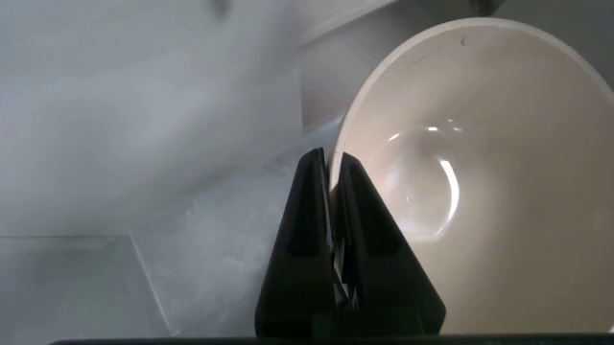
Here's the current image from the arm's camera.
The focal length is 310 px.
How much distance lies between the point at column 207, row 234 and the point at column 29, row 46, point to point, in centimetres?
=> Around 55.6 centimetres.
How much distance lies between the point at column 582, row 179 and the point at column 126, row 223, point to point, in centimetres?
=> Around 63.8 centimetres.
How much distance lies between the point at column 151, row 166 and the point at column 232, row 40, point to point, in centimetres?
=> Around 21.9 centimetres.
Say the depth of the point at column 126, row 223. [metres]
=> Roughly 0.576 metres from the viewpoint.
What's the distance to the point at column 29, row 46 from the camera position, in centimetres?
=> About 17.7 centimetres from the camera.
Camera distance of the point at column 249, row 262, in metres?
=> Approximately 0.698 metres.
